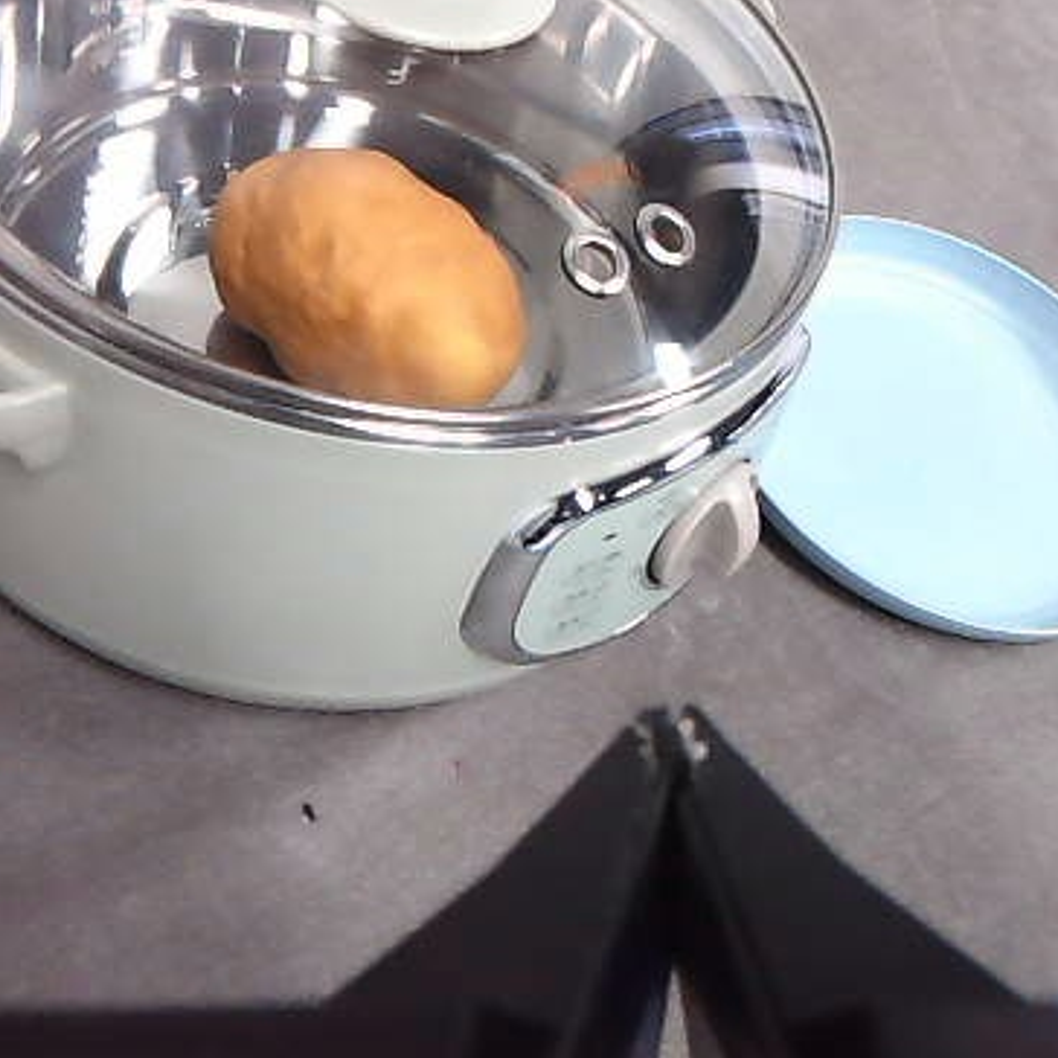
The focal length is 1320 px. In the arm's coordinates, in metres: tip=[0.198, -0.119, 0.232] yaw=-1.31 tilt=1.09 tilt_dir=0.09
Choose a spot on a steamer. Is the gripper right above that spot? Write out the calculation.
Steamer: pixel (300, 486)
Where the gripper would land: below the picture
Gap right in the picture ≈ -0.046 m
Gap up in the picture ≈ 0.106 m
Picture right, in the arm's axes = (cos(yaw), sin(yaw)) = (cos(-1.31), sin(-1.31)) = (0.258, -0.966)
Picture up, in the arm's axes = (-sin(yaw), cos(yaw)) = (0.966, 0.258)
Move = gap right × picture right + gap up × picture up = -0.046 × (0.258, -0.966) + 0.106 × (0.966, 0.258) = (0.091, 0.072) m
New position = tip + move = (0.198, -0.119) + (0.091, 0.072) = (0.289, -0.047) m
Length of the move = √(0.091² + 0.072²) = 0.116 m
Lined up (within 0.02 m)? 0.116 ≥ 0.02, so no
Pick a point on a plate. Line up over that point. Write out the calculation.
Plate: pixel (972, 437)
Where the gripper would land: below the picture
Gap right in the picture ≈ 0.191 m
Gap up in the picture ≈ 0.281 m
Picture right, in the arm's axes = (cos(yaw), sin(yaw)) = (cos(-1.31), sin(-1.31)) = (0.258, -0.966)
Picture up, in the arm's axes = (-sin(yaw), cos(yaw)) = (0.966, 0.258)
Move = gap right × picture right + gap up × picture up = 0.191 × (0.258, -0.966) + 0.281 × (0.966, 0.258) = (0.321, -0.112) m
New position = tip + move = (0.198, -0.119) + (0.321, -0.112) = (0.519, -0.231) m
Length of the move = √(0.321² + (-0.112)²) = 0.340 m
Lined up before the move (within 0.02 m)? 0.340 ≥ 0.02, so no
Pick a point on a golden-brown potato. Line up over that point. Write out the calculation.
Golden-brown potato: pixel (367, 274)
Where the gripper would land: below the picture
Gap right in the picture ≈ -0.043 m
Gap up in the picture ≈ 0.188 m
Picture right, in the arm's axes = (cos(yaw), sin(yaw)) = (cos(-1.31), sin(-1.31)) = (0.258, -0.966)
Picture up, in the arm's axes = (-sin(yaw), cos(yaw)) = (0.966, 0.258)
Move = gap right × picture right + gap up × picture up = -0.043 × (0.258, -0.966) + 0.188 × (0.966, 0.258) = (0.171, 0.090) m
New position = tip + move = (0.198, -0.119) + (0.171, 0.090) = (0.369, -0.029) m
Length of the move = √(0.171² + 0.090²) = 0.193 m
Lined up before the move (within 0.02 m)? 0.193 ≥ 0.02, so no
